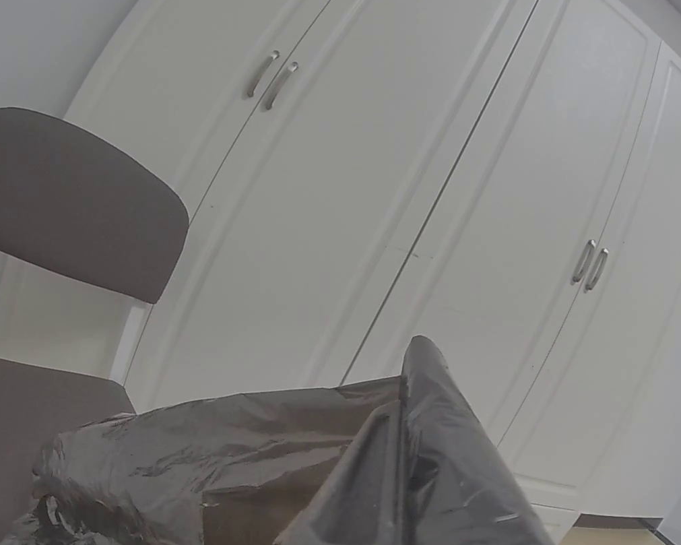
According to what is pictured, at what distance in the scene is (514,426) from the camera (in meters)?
0.715

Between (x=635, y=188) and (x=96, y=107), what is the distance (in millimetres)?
1254

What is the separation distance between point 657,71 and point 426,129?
29.19 inches

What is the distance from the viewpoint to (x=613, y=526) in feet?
4.631

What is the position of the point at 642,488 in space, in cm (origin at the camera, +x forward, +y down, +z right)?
(138.9, 134.0, 165.4)

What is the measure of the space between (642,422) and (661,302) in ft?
3.721

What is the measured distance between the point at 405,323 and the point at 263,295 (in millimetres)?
278

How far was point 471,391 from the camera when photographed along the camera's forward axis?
69.2cm

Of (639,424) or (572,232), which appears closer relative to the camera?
(572,232)

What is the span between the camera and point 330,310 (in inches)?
26.60

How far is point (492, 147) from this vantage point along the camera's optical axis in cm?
64.0

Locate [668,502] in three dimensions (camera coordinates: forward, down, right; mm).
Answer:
(1428, 1608, 2007)

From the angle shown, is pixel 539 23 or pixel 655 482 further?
pixel 655 482

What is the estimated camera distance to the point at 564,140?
2.091ft

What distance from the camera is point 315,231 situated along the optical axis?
2.158 feet

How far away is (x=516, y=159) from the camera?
64.3 cm

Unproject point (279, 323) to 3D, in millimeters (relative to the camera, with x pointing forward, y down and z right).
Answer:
(677, 97, -118)

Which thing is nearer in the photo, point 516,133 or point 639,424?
point 516,133

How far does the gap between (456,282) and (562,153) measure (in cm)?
38.2

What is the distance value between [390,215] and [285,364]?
35.2 centimetres

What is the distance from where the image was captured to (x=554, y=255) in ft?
2.191
